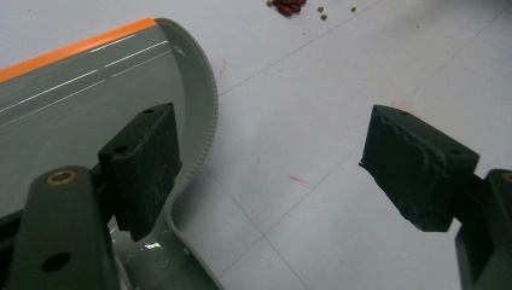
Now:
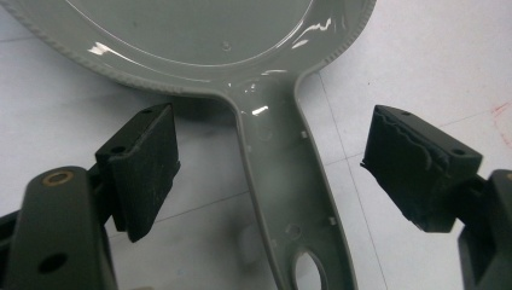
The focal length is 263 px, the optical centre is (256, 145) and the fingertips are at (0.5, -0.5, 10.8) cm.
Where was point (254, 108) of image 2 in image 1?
[149, 244]
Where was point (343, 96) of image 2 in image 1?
[240, 181]
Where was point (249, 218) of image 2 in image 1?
out of view
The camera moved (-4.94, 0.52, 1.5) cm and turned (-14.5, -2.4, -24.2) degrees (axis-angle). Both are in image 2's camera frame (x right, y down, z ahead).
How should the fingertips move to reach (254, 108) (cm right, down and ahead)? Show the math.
In image 1: (149, 244)
Lens distortion: small
Without the rotation = (149, 244) rotated by (14.5, 2.4, 24.2) degrees = (149, 128)
Parallax in x = 149 - 254 = -105 px
Pixels from centre = 149 - 256 = -107 px
Depth = (focal length * move right - pixels from centre * move ahead) / parallax = (263 * (-4.94) - (-107) * 1.5) / (-105) = (-1299.22 - (-160.5)) / (-105) = -1138.72 / (-105) = 10.8 cm
Right of the camera = (x - centre x) * depth / focal length = (254 - 256) * 10.8 / 263 = -0.1 cm
Down from the camera = (y - centre y) * depth / focal length = (108 - 145) * 10.8 / 263 = -1.5 cm
Offset = (right, down, depth) - fingertips = (-0.1, -1.5, 10.8) - (0.5, -0.5, 10.8) = (-0.6, -1.0, 0.0) cm
Between the fingers? yes
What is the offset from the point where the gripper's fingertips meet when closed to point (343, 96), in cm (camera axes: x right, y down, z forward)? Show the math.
In image 1: (240, 181)
Lens distortion: small
Without the rotation = (240, 181) rotated by (14.5, 2.4, 24.2) degrees = (251, 109)
Parallax in x = 251 - 343 = -92 px
Pixels from centre = 251 - 256 = -5 px
Depth = (focal length * move right - pixels from centre * move ahead) / parallax = (263 * (-4.94) - (-5) * 1.5) / (-92) = (-1299.22 - (-7.5)) / (-92) = -1291.72 / (-92) = 14.0 cm
Right of the camera = (x - centre x) * depth / focal length = (343 - 256) * 14.0 / 263 = 4.6 cm
Down from the camera = (y - centre y) * depth / focal length = (96 - 145) * 14.0 / 263 = -2.6 cm
Offset = (right, down, depth) - fingertips = (4.6, -2.6, 14.0) - (0.5, -0.5, 10.8) = (4.1, -2.1, 3.2) cm
Between the fingers? no
